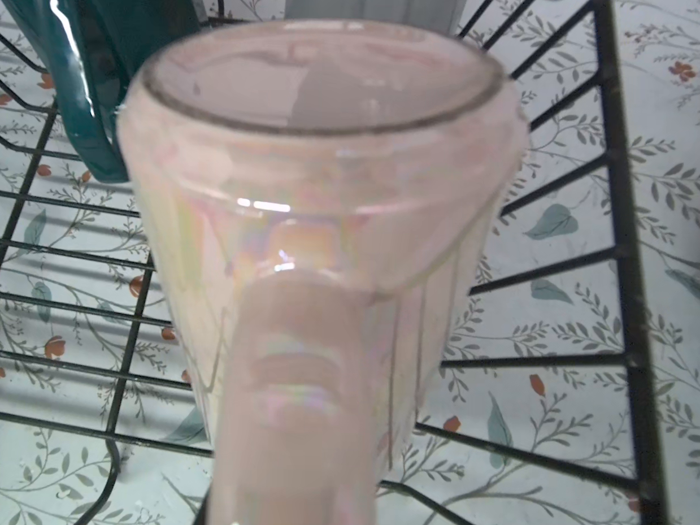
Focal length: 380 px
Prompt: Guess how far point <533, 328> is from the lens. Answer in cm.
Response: Its depth is about 22.9 cm.

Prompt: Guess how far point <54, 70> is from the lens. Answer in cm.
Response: Its depth is about 12.9 cm.

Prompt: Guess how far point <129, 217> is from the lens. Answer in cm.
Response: Its depth is about 20.7 cm.

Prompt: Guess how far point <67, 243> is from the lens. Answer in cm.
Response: Its depth is about 19.8 cm.

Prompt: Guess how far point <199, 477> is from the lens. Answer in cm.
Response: Its depth is about 18.1 cm.

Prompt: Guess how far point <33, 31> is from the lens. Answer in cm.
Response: Its depth is about 12.6 cm.

